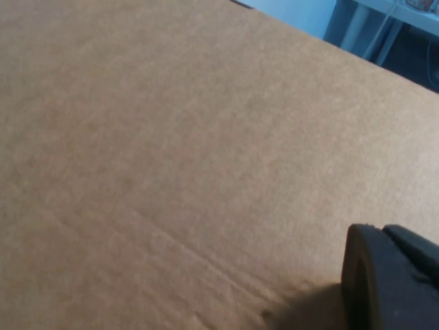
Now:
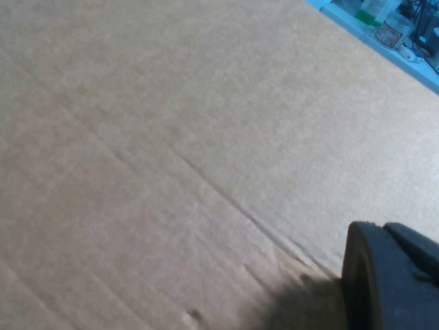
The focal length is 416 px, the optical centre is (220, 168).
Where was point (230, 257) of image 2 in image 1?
[182, 306]
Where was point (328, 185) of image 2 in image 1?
[296, 208]
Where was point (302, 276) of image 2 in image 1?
[262, 313]
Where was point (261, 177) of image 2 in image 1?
[220, 213]
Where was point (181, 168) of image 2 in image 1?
[131, 220]
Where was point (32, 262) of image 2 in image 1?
out of view
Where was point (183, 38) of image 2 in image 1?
[139, 84]
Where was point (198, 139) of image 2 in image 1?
[151, 186]
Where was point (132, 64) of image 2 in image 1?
[85, 123]
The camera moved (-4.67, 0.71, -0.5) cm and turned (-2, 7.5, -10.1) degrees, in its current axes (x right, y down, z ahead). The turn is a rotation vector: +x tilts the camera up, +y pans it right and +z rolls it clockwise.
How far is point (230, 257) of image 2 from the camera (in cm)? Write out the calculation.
Same point in image 1: (182, 306)
Lens distortion: small
Corrected for the turn = (182, 306) rotated by (2, -7.5, 10.1) degrees = (104, 280)
Parallax in x = 104 − 230 = -126 px
Pixels from centre = 104 − 220 = -116 px
Depth = (focal length × move right − pixels from centre × move ahead) / parallax = (416 × (-4.67) − (-116) × (-0.5)) / (-126) = (-1942.72 − 58) / (-126) = -2000.72 / (-126) = 15.9 cm
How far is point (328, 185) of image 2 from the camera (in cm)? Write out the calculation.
Same point in image 1: (296, 208)
Lens distortion: small
Corrected for the turn = (296, 208) rotated by (2, -7.5, 10.1) degrees = (234, 201)
Parallax in x = 234 − 328 = -94 px
Pixels from centre = 234 − 220 = 14 px
Depth = (focal length × move right − pixels from centre × move ahead) / parallax = (416 × (-4.67) − 14 × (-0.5)) / (-94) = (-1942.72 − (-7)) / (-94) = -1935.72 / (-94) = 20.6 cm
